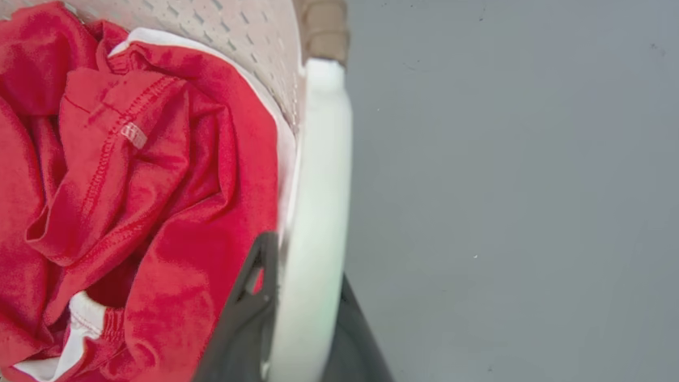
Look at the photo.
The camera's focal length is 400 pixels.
Prompt: Which is closer to the camera if you compare point [577, 196] and point [20, 305]?
A) point [20, 305]
B) point [577, 196]
Response: A

Prompt: Checking: how far is point [72, 214] from my camera right now?
A) 33.0 cm
B) 18.9 cm
Response: B

Prompt: Range to point [54, 281]?
A) 19.6 cm
B) 39.6 cm
Response: A

Prompt: Please tell me the depth of point [73, 50] as seen from the camera.
A) 13.1 cm
B) 20.8 cm
C) 8.2 cm
D) 33.1 cm
Response: B

Prompt: Give the depth of point [82, 15] relative to the camera.
A) 21.6 cm
B) 13.6 cm
Response: A

Prompt: Please report the distance between the lens and point [197, 263].
A) 19.1 cm
B) 9.5 cm
Response: A

Prompt: Measure how far point [197, 263] and point [54, 281] are from each other.
A) 4.5 cm
B) 16.9 cm
C) 8.7 cm
Response: C

